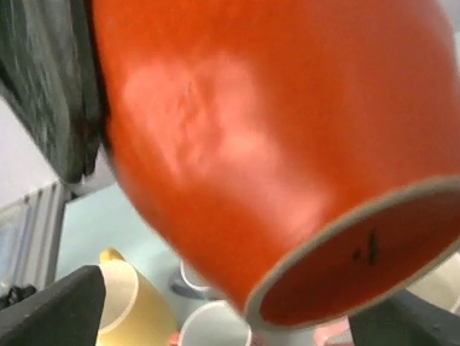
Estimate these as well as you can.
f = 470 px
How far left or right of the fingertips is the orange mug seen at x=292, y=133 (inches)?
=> Right 0.3 in.
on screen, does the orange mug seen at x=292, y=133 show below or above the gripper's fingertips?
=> Above.
